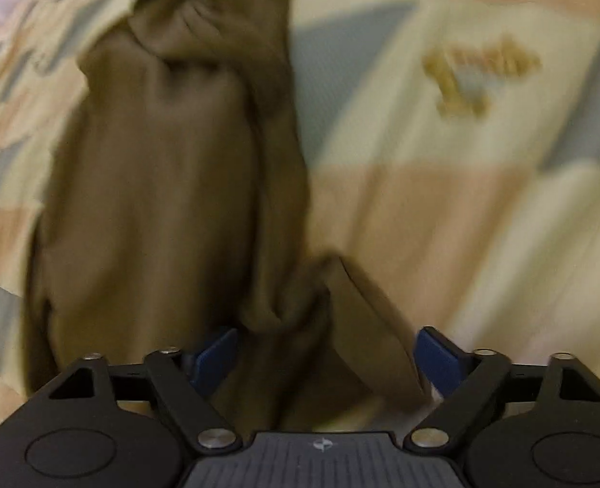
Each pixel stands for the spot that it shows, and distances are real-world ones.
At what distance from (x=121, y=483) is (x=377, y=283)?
14.7cm

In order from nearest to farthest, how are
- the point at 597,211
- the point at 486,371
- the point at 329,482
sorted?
the point at 329,482 < the point at 486,371 < the point at 597,211

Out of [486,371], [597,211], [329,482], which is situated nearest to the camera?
[329,482]

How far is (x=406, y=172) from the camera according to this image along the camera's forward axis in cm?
17.6

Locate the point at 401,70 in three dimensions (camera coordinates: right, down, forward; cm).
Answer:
(5.7, -10.0, 18.4)

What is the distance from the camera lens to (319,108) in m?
0.201

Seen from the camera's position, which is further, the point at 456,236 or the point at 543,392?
the point at 456,236

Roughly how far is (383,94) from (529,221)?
0.343ft

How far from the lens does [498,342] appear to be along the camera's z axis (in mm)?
146

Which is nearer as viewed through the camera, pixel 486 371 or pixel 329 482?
pixel 329 482

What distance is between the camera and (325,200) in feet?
0.617

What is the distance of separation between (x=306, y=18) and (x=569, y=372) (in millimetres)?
257

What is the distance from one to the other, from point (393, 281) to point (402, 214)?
0.033 metres

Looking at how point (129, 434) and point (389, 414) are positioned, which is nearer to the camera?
point (129, 434)

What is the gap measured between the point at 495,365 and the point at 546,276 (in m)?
0.089

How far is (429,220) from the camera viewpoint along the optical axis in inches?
6.65

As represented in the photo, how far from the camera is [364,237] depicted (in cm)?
17.8

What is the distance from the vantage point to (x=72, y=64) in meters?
0.382

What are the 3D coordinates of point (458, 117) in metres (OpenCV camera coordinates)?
(0.082, -0.067, 0.169)

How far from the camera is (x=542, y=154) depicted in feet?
0.489

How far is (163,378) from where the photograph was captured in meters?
0.080

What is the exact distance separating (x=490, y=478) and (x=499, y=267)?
0.130 meters

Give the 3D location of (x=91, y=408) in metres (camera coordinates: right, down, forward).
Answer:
(-0.044, 0.034, 0.061)
